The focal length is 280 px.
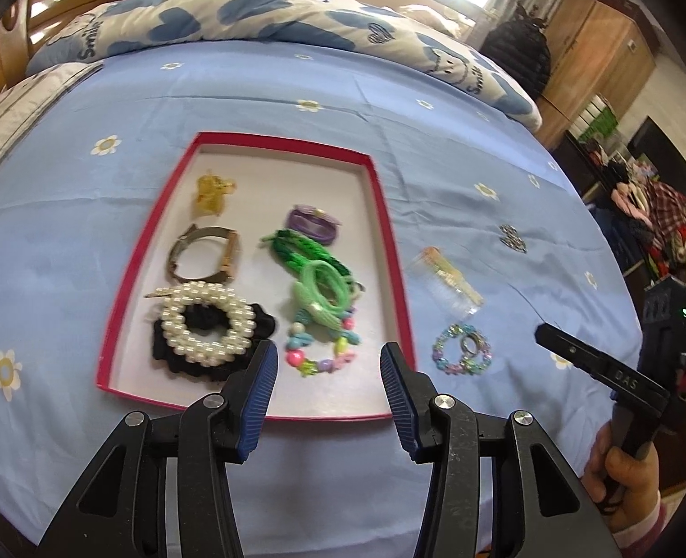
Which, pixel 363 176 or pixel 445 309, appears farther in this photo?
pixel 363 176

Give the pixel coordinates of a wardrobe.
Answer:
[612, 49]

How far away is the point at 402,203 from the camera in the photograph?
1.069ft

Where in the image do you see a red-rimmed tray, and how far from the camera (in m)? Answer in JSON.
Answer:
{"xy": [388, 233], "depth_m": 0.257}

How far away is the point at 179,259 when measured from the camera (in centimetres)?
20.2

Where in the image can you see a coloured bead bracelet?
(321, 358)

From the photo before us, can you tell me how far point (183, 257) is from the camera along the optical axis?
20.4 cm

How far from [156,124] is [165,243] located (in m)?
0.226

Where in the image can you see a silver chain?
(513, 238)

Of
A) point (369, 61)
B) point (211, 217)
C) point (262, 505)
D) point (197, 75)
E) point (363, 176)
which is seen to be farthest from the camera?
point (369, 61)

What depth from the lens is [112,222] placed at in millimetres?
196

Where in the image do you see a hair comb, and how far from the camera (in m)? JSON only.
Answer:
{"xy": [449, 283], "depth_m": 0.280}

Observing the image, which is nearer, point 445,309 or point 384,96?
point 445,309

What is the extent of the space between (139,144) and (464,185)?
18.91 inches

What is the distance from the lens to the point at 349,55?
23.69 inches

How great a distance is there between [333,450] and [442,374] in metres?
0.113

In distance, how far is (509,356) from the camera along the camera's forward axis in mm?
253

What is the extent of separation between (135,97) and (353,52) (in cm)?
60.6

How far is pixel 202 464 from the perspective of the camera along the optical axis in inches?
1.96

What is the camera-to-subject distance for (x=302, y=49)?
0.559 meters

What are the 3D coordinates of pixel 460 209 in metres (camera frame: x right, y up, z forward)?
(0.168, 0.098, 0.363)

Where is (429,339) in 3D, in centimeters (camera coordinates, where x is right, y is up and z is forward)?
(7.7, -5.3, 23.5)

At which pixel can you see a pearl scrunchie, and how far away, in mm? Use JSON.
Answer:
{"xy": [206, 323], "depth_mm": 161}
